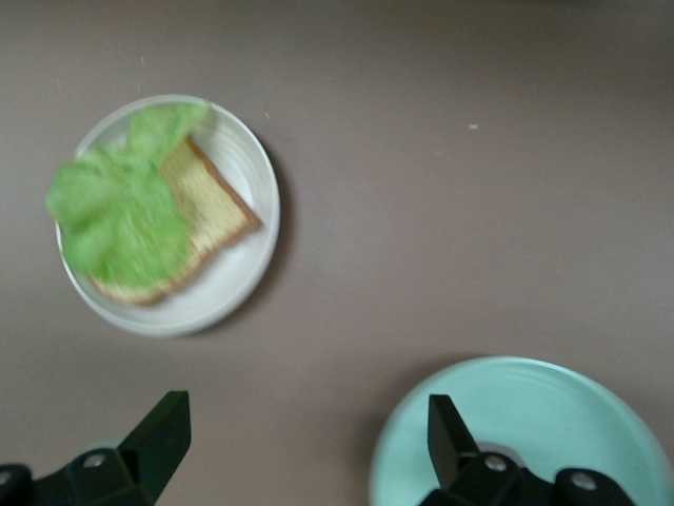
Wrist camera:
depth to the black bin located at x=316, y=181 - No black bin in this image
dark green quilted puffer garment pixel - Dark green quilted puffer garment not visible
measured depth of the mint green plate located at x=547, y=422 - 30.2 cm
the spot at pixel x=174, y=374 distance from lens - 35.3 cm
